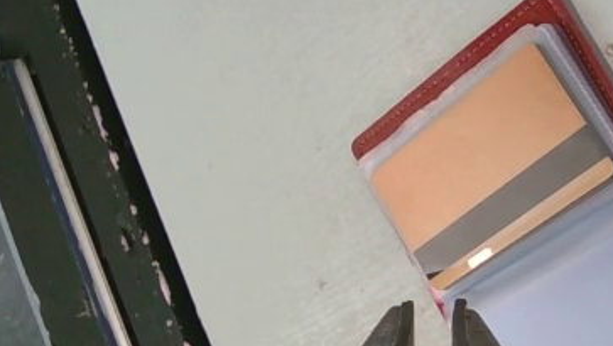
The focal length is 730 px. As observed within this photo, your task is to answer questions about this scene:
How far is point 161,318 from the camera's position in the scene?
1.330ft

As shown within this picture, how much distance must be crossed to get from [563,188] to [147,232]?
0.245 metres

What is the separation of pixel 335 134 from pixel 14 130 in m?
0.251

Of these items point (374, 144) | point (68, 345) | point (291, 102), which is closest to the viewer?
point (374, 144)

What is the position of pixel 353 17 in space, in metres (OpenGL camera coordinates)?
(0.021, 0.064, -0.309)

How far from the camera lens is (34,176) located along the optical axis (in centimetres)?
47.4

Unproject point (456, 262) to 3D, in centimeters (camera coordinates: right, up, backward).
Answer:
(5.6, -3.3, -26.7)

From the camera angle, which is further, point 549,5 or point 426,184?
point 426,184

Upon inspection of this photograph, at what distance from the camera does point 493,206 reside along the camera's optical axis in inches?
10.05

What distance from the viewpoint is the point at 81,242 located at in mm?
450

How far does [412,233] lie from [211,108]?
137 mm

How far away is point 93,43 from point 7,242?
0.152 metres

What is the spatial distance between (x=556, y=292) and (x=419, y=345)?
73 millimetres

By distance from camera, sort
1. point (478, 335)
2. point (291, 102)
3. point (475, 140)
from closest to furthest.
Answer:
point (478, 335) < point (475, 140) < point (291, 102)

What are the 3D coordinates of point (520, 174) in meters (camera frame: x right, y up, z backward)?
(0.075, 0.000, -0.248)

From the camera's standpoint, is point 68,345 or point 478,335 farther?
point 68,345

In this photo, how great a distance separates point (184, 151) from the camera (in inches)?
15.22

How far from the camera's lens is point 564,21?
243 millimetres

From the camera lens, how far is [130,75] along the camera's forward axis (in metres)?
0.412

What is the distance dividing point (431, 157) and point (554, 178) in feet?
0.164

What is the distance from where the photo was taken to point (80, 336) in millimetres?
453

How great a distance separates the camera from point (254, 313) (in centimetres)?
36.0

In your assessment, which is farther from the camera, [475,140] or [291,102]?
[291,102]
